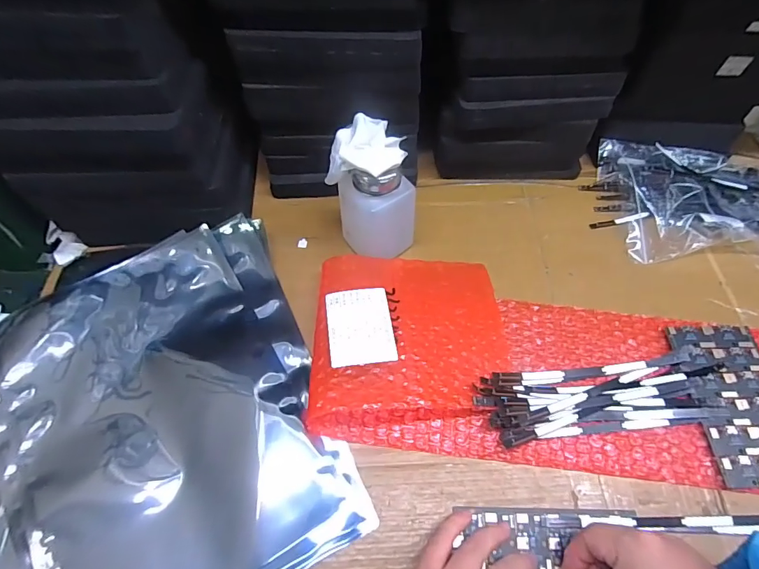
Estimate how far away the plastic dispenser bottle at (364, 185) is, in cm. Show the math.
Opposite edges: (354, 116), (400, 255)
Actual span: about 13.0 cm
Apparent span = sqrt((400 - 354)^2 + (255 - 116)^2) = 146 px
Focal length: about 430 px
Depth = focal length * actual span / apparent span = 430 * 13.0 / 146 = 38.3 cm
